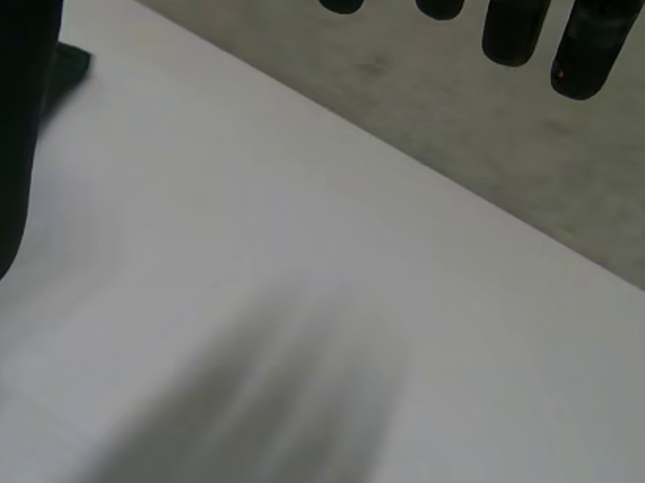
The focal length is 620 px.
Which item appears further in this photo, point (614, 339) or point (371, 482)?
point (614, 339)

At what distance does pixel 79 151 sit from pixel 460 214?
37.3cm

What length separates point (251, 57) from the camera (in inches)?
28.59

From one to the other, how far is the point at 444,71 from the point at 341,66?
117 mm

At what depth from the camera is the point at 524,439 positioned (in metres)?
0.358

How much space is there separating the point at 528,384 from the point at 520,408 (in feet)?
0.102

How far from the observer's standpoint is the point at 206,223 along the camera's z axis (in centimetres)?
39.5

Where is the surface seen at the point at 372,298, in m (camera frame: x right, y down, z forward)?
(0.033, 0.037, 0.406)

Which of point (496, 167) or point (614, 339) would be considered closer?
point (614, 339)

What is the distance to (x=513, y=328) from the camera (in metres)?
0.465

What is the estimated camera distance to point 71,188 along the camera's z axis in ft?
1.192

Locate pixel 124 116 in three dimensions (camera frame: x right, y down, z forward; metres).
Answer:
(-0.151, -0.095, 0.469)

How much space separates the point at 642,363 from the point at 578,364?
97mm

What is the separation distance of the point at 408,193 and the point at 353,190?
0.079 meters

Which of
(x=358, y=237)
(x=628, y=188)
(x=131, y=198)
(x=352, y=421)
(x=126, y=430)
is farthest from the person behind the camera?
(x=628, y=188)

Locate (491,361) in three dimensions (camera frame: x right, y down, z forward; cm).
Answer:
(11.2, 7.9, 41.1)

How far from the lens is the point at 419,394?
0.345m

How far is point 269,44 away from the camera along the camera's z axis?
28.20 inches

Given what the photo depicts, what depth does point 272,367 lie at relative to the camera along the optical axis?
0.309 metres

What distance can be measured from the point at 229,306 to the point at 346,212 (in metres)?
0.190

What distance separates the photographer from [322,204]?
0.493 m

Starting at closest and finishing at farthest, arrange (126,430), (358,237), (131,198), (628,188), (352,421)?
(126,430) → (352,421) → (131,198) → (358,237) → (628,188)

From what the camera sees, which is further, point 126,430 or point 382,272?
point 382,272
